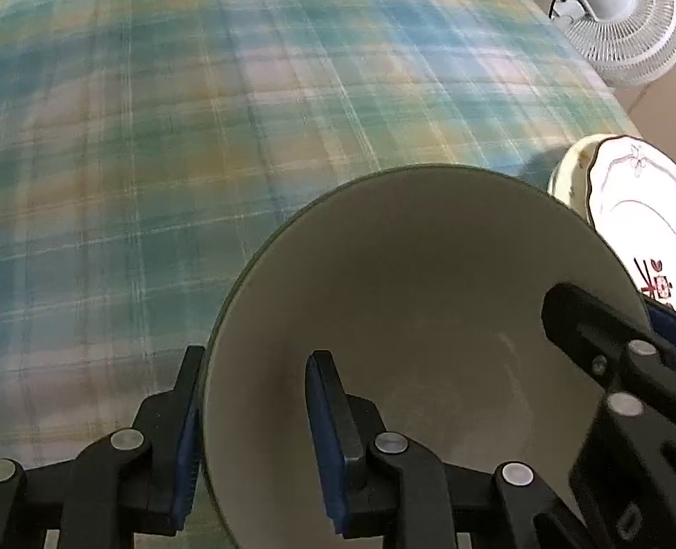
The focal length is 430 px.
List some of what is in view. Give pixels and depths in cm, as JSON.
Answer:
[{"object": "checked tablecloth", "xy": [114, 154], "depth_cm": 19.6}, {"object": "plaid table", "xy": [114, 113], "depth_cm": 20.6}]

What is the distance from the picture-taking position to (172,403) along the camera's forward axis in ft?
0.28

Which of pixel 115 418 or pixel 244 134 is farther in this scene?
pixel 244 134

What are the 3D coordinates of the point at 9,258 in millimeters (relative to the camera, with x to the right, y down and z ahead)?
(-158, -6, 162)

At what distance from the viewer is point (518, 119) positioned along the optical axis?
272 mm

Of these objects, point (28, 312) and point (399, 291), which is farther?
point (28, 312)

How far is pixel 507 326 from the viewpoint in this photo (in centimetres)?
13.7

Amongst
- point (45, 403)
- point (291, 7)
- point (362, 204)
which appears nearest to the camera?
point (362, 204)

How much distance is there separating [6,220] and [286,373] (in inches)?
6.76

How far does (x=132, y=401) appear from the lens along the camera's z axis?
0.15m

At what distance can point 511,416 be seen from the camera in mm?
137

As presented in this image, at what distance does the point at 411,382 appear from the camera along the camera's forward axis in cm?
14.2

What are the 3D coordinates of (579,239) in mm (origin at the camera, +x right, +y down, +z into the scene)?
(73, -9, 113)

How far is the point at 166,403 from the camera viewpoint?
0.09 metres

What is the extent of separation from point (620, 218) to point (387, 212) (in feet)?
0.62

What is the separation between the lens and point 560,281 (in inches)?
4.76

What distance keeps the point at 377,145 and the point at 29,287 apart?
19.8cm

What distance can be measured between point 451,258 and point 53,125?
0.22 meters
